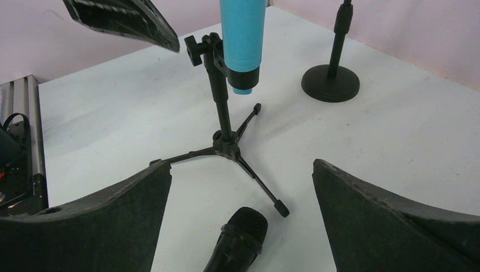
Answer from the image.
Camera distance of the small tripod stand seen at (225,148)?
~35 cm
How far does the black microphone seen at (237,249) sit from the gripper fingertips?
~13 cm
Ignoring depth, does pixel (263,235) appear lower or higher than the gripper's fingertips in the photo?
lower
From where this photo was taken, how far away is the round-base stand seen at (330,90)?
~45 cm
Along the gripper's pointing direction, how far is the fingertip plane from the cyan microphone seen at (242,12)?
~8 cm
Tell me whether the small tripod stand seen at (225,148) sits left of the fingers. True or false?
true
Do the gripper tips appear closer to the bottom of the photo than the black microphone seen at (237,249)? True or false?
false
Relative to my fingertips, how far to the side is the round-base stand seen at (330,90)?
17 cm to the right
